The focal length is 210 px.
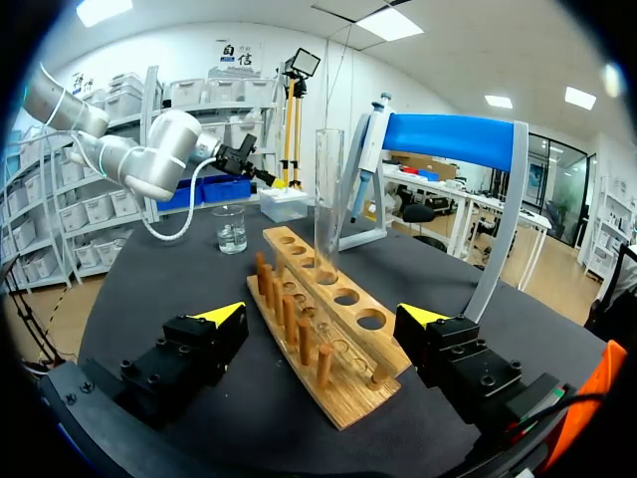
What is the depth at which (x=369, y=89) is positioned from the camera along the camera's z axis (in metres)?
2.612

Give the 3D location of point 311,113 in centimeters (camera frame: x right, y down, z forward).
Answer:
(-14.7, -147.7, 230.1)

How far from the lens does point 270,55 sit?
5.704ft

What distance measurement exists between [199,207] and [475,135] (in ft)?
5.926

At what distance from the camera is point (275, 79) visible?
1464mm

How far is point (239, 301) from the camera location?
0.266m

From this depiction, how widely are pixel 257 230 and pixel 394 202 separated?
2678 millimetres

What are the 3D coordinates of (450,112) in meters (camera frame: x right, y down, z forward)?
(3.227, -3.047, 3.943)

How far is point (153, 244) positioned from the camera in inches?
15.48

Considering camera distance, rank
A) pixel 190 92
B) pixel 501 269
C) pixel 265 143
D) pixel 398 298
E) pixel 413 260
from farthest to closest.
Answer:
pixel 265 143, pixel 190 92, pixel 413 260, pixel 398 298, pixel 501 269

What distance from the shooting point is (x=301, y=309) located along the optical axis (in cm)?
24.3

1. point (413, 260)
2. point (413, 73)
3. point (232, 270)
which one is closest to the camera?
point (232, 270)

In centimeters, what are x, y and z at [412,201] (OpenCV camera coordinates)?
(139.8, -48.1, 304.7)

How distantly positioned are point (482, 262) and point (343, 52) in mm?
3274

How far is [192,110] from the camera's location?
1.213m

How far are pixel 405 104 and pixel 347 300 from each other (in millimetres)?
3983

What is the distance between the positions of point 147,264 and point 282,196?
37.5 cm

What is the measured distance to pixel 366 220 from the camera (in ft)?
1.932

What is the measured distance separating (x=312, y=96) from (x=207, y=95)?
133.2 centimetres

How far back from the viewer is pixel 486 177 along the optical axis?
4.212m

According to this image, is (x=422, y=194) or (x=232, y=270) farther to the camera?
(x=422, y=194)

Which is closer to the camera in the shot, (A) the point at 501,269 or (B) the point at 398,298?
(A) the point at 501,269

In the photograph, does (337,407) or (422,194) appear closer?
(337,407)
